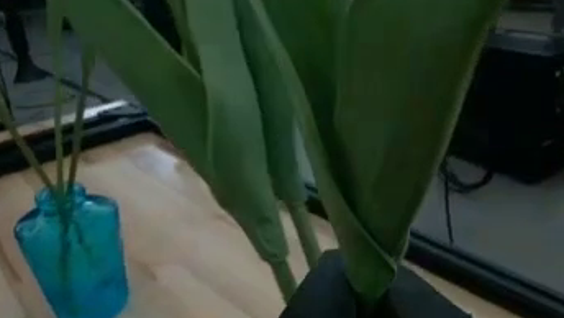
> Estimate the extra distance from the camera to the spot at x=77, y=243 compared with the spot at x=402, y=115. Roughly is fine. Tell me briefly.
Close to 29 centimetres.
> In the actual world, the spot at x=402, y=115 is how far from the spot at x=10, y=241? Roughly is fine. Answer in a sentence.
The distance is about 50 centimetres.
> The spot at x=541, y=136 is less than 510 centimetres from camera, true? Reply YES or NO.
YES
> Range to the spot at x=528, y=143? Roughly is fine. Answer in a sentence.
I'd estimate 224 centimetres.
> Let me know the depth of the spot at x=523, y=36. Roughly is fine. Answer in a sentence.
I'd estimate 234 centimetres.
